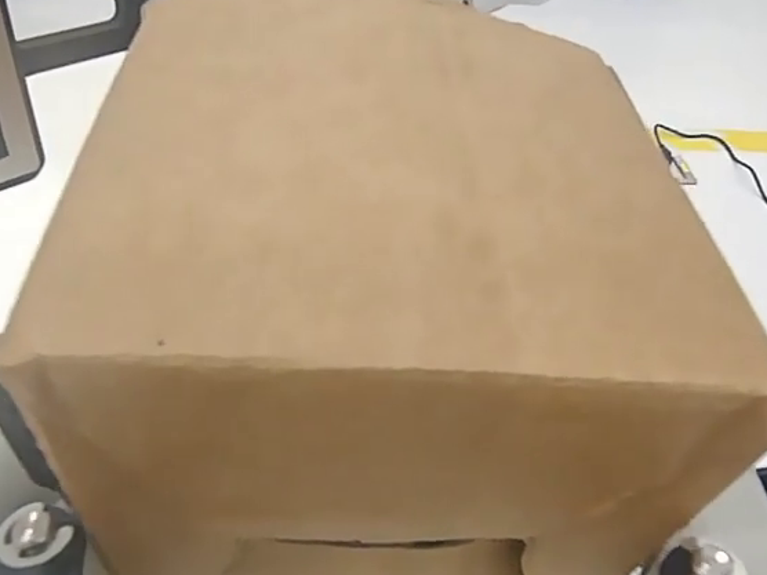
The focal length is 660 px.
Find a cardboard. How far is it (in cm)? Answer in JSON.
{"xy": [374, 346], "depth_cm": 6.5}
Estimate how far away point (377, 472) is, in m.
0.075
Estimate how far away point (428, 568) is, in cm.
11.8
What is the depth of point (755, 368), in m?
0.069
